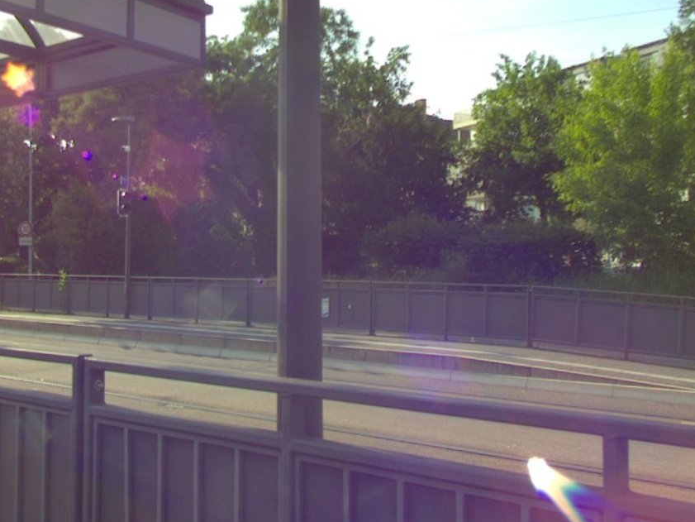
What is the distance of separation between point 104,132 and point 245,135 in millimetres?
5080

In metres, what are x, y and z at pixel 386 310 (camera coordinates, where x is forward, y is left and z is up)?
(15.21, -0.64, -0.87)

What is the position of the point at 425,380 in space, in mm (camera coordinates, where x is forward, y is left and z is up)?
(11392, -983, -1538)

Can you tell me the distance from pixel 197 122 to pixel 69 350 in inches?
700

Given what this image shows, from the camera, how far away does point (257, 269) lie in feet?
108

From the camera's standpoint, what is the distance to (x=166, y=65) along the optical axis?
14.5 feet

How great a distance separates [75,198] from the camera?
102 ft

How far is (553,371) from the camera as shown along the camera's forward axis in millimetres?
10823

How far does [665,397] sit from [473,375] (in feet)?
7.37

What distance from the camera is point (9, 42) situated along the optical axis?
4786 mm

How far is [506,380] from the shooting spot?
1105cm

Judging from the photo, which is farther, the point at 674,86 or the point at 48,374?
the point at 674,86

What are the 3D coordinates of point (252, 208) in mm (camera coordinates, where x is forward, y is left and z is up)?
(33832, 3932, 2123)

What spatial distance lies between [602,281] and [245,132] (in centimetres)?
1283

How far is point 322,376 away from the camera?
38.9 feet

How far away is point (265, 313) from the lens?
16572 mm

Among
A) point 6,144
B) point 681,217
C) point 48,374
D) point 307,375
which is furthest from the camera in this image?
point 681,217

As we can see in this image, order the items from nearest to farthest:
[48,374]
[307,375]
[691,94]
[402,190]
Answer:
[48,374], [307,375], [691,94], [402,190]

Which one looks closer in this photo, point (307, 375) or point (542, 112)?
point (307, 375)

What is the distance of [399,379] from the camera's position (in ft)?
38.0

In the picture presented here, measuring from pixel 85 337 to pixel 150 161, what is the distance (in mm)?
15744

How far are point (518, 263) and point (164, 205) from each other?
52.2 feet

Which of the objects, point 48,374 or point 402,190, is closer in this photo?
point 48,374
